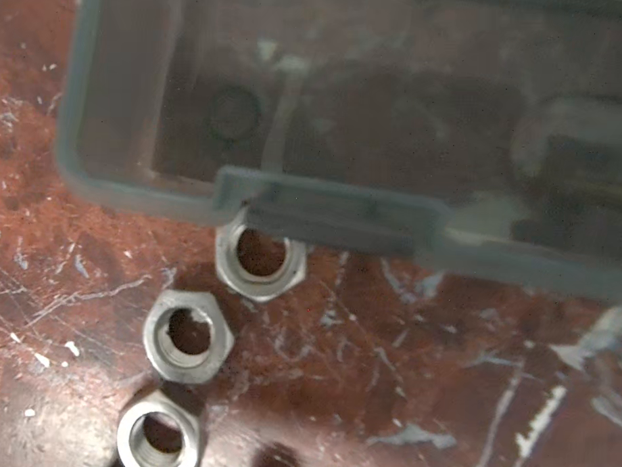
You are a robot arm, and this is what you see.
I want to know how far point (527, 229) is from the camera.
approximately 13.8 centimeters
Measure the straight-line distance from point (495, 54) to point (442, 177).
approximately 3.1 centimeters
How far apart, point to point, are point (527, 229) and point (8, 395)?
approximately 15.8 centimeters
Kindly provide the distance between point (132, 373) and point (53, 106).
approximately 8.2 centimeters
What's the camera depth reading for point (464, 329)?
approximately 13.8 centimeters
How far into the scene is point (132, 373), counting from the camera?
approximately 13.1 centimeters
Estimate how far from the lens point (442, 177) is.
approximately 13.6 centimeters
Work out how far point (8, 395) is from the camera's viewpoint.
approximately 12.8 centimeters
